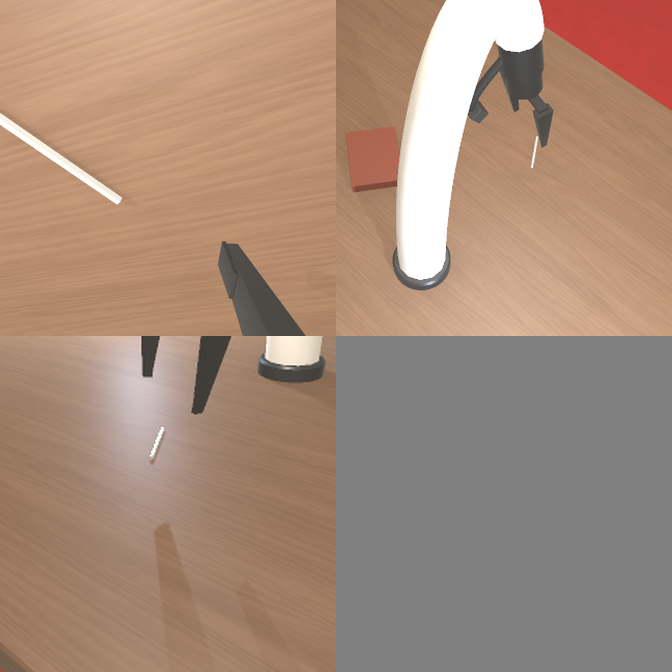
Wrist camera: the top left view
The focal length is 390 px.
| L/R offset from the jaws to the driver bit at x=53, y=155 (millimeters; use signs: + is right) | -14 |
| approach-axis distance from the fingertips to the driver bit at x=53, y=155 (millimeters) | 55 |
